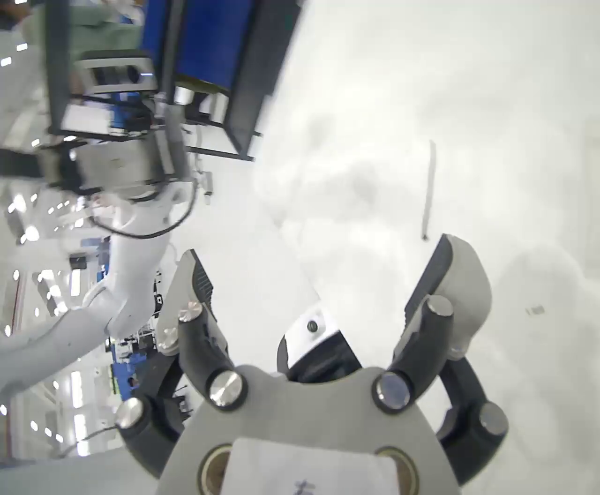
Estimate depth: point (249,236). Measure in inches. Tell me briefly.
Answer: 78.9 in.
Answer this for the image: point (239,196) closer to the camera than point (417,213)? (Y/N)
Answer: N
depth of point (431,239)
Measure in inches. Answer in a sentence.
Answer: The depth is 8.8 in.
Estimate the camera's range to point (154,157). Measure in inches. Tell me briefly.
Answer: Somewhere near 7.9 in.
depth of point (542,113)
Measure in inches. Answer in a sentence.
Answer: I'd estimate 6.1 in.
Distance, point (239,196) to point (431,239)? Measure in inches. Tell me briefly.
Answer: ~81.7 in
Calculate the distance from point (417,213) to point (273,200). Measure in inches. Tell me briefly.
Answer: Around 10.9 in, point to point.
